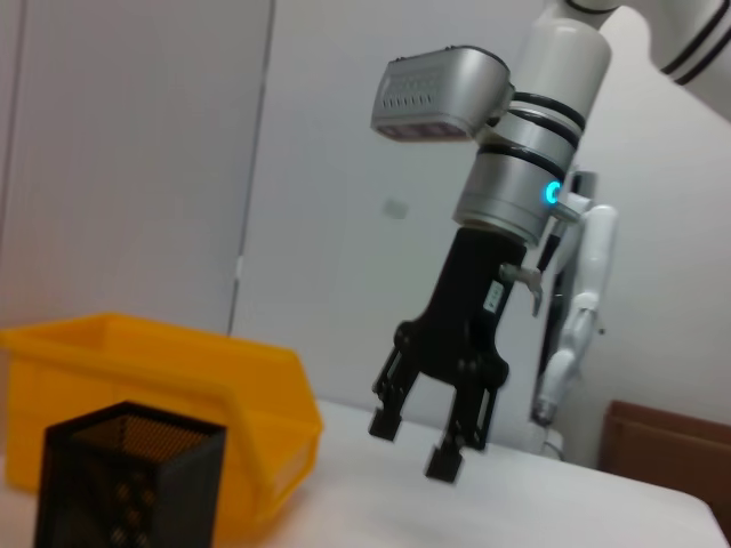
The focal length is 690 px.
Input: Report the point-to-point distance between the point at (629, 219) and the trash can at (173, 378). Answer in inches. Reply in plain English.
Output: The estimated distance from the trash can at (173, 378) to the point at (629, 219) is 101.2 inches.
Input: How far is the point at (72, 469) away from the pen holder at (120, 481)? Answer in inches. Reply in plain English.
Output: A straight line from the point at (72, 469) to the pen holder at (120, 481) would be 1.1 inches long.
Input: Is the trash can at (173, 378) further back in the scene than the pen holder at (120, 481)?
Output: Yes.
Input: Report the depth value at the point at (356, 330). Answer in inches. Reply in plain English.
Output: The point at (356, 330) appears at a camera distance of 35.4 inches.
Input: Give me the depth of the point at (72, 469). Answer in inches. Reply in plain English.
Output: Relative to the camera, the point at (72, 469) sits at a depth of 14.2 inches.
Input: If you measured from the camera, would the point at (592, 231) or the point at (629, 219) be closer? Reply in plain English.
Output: Of the point at (592, 231) and the point at (629, 219), the camera is closer to the point at (592, 231).
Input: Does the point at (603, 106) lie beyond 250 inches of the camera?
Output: No.
